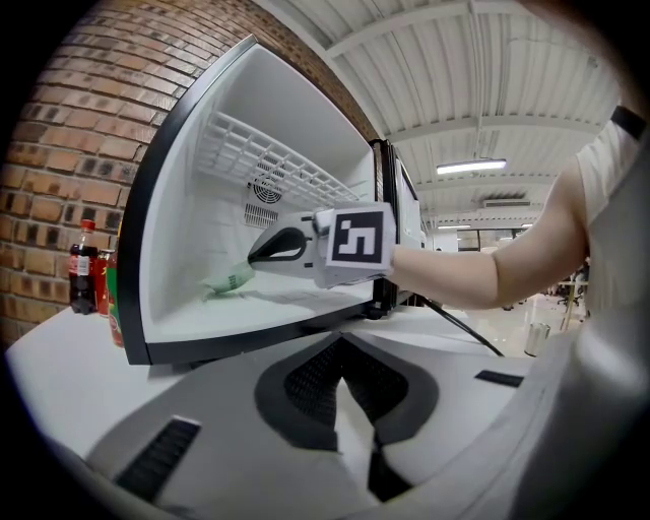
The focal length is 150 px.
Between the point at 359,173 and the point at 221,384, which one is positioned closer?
the point at 221,384

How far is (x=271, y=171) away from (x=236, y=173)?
90 mm

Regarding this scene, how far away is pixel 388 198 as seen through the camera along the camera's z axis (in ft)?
1.144

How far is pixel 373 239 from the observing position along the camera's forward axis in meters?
0.138

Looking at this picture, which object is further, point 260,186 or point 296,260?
point 260,186

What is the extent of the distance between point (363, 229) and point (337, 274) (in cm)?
5.3

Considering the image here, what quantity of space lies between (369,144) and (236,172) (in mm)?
333

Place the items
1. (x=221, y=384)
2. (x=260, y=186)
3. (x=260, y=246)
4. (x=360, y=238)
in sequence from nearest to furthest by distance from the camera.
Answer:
(x=221, y=384)
(x=360, y=238)
(x=260, y=246)
(x=260, y=186)

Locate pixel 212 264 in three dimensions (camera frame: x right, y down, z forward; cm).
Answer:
(-25.1, 1.3, 26.1)

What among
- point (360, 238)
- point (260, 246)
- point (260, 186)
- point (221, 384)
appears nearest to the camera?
point (221, 384)

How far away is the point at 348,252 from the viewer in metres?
0.147

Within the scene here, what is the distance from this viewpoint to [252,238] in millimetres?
328

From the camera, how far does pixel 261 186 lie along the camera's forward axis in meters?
0.307

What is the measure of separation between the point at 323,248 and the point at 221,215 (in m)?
0.259

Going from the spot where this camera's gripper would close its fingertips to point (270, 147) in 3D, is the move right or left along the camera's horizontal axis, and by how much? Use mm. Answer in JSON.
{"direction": "left", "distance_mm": 109}

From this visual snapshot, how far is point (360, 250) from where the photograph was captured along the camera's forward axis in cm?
14.3

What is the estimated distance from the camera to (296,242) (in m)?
0.217

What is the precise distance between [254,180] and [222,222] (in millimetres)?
113

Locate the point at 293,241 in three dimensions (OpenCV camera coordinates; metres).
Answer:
(-0.064, -0.025, 0.216)

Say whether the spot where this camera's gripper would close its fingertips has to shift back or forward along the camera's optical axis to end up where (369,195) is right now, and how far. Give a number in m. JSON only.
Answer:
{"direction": "forward", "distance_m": 0.245}

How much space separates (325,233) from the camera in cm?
16.4

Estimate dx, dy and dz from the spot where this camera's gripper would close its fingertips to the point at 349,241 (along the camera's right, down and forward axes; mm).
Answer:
(3, -70, 36)

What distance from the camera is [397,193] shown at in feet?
1.198

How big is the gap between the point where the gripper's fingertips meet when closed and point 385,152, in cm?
42.9

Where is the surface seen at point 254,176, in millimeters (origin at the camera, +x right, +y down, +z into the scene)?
(-171, -169, 273)

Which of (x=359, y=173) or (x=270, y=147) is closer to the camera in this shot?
(x=270, y=147)

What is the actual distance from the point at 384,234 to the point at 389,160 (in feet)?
1.076
